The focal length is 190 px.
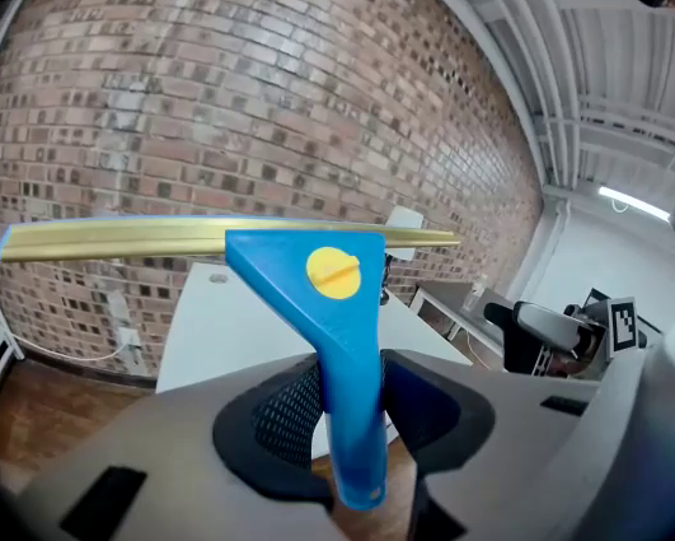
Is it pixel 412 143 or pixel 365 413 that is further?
pixel 412 143

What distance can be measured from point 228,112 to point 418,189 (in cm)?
85.2

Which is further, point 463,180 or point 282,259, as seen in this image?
point 463,180

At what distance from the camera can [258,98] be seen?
1.425ft

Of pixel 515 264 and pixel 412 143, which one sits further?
pixel 515 264

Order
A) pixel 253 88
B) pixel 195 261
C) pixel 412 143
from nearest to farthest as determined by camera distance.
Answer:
pixel 253 88 < pixel 195 261 < pixel 412 143

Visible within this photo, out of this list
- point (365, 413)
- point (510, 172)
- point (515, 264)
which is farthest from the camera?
point (515, 264)

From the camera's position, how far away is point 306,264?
101 mm

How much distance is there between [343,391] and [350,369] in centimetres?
1.3

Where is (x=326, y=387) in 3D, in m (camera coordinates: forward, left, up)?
(0.100, 0.007, -0.066)

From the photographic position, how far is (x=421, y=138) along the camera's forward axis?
0.720 m

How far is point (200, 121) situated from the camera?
1.320 ft

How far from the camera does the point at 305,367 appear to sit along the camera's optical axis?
9.4cm

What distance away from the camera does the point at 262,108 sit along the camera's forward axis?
17.93 inches

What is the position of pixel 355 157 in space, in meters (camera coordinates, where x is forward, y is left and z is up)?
(0.650, -0.062, 0.428)

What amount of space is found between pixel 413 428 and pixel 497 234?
2221mm

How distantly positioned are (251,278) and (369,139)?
76.0cm

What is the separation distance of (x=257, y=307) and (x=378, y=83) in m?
0.894

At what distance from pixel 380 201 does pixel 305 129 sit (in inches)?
16.78

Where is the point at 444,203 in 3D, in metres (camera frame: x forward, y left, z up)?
(0.977, -0.622, 0.390)

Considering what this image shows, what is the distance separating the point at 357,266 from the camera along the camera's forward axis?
10.6 centimetres

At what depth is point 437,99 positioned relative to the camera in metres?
0.647

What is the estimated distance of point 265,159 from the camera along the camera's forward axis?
1.763 feet
